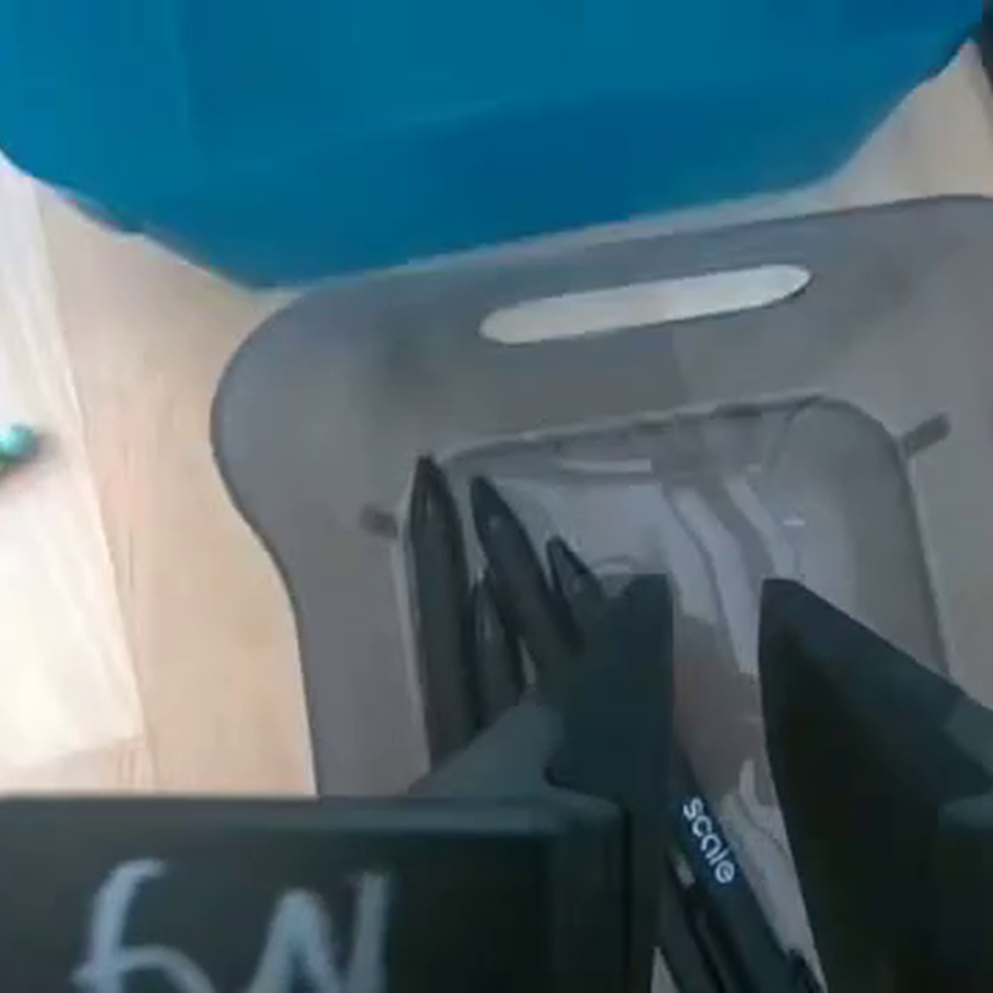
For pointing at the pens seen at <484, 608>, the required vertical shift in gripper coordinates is down.
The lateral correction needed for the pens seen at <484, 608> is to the left.
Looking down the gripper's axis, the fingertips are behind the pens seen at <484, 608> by 0.080 m.
